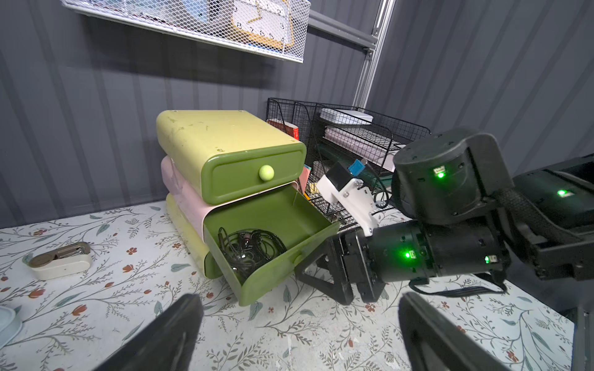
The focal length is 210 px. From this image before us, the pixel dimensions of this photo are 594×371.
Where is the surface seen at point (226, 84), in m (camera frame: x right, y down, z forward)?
(-0.178, -0.239, 0.530)

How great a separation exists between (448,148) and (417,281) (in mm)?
126

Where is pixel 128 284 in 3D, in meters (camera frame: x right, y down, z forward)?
(-0.277, 0.153, 0.340)

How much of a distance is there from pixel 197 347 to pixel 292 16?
575 mm

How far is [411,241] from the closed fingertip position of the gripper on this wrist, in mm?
158

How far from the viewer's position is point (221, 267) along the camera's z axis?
28.6cm

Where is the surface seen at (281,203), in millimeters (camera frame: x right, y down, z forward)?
(-32, 37, 442)

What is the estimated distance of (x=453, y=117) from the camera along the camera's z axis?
0.603 m

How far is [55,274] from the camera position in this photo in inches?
12.74

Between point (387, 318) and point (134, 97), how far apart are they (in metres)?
0.642

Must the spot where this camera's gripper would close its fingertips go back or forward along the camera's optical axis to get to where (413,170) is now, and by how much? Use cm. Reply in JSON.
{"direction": "forward", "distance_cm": 7.8}

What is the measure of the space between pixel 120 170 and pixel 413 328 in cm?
61.0

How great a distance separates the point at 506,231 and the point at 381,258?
10.4cm

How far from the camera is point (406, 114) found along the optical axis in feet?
2.313

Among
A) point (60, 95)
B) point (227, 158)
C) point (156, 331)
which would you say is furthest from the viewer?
point (60, 95)

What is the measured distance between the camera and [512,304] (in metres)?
0.442

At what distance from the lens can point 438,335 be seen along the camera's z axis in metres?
0.069

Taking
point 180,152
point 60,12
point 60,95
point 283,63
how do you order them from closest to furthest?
point 180,152 < point 60,12 < point 60,95 < point 283,63

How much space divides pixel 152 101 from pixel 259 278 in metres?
0.439

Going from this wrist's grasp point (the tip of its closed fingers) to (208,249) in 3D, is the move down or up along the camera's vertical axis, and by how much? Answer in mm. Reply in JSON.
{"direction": "down", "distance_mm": 47}

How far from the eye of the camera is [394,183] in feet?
0.694

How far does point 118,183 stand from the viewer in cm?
48.9

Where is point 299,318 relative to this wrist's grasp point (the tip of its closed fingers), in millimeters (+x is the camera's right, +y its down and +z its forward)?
(4, 155, 247)

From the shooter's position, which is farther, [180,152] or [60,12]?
[60,12]

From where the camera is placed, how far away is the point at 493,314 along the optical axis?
1.351 feet

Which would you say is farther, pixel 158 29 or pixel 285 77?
pixel 285 77

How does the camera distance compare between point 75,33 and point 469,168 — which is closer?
point 469,168
